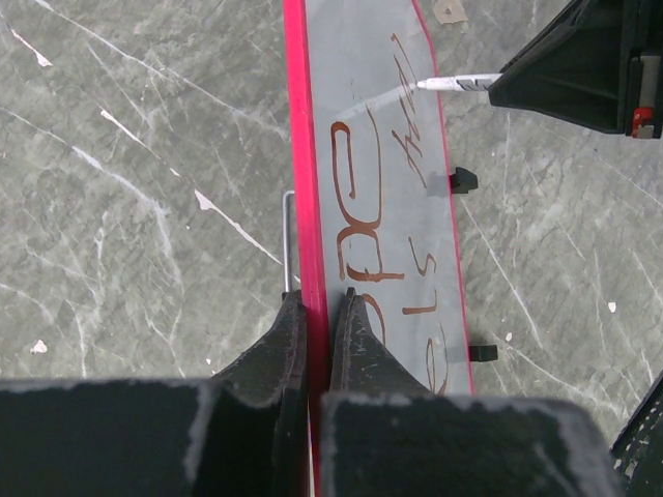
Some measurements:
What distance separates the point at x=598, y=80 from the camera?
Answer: about 0.221 m
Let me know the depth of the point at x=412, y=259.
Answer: about 0.229 m
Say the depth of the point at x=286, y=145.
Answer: about 0.411 m
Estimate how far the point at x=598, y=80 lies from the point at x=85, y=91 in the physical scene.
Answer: about 0.406 m
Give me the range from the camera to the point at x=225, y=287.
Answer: about 0.389 m
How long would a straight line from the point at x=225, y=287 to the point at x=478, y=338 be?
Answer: about 0.227 m
